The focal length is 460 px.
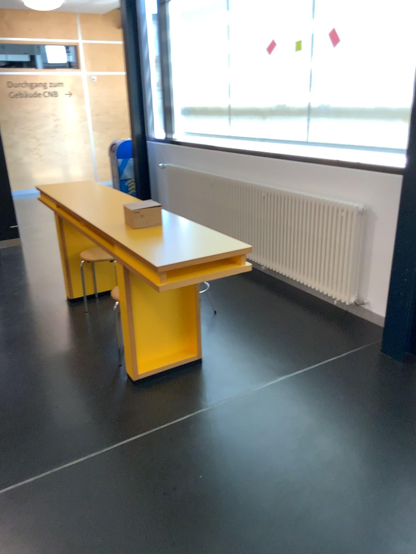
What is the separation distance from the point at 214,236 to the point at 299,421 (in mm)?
1042

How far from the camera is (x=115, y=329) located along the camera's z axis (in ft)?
10.9

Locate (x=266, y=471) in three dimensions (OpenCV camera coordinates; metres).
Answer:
(0.26, 0.89, 2.02)

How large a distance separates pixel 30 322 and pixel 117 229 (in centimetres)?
137

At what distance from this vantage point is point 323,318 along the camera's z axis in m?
3.40

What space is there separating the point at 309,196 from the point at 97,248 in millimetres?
1741

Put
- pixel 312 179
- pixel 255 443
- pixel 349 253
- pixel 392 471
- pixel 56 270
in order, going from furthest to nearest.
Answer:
pixel 56 270, pixel 312 179, pixel 349 253, pixel 255 443, pixel 392 471

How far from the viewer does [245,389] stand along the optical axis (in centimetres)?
261

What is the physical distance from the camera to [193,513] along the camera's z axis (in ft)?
6.00

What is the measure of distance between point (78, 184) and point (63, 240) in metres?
0.53

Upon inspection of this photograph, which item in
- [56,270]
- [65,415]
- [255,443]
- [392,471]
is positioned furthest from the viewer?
[56,270]

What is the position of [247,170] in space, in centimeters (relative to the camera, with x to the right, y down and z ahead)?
(37, -93, 427)

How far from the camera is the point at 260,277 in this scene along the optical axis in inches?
165

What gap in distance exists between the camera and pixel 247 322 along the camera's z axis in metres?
3.38

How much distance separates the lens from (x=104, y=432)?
229 cm

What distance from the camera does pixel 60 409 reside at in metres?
2.47

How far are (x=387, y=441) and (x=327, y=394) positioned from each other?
43 centimetres

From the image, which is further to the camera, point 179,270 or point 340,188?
point 340,188

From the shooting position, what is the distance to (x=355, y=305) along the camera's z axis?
11.1 feet

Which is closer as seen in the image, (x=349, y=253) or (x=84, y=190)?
(x=349, y=253)

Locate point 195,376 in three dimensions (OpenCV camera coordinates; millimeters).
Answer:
(-73, 635, 2744)

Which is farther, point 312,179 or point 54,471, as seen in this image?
point 312,179

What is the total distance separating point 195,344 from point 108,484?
111 cm
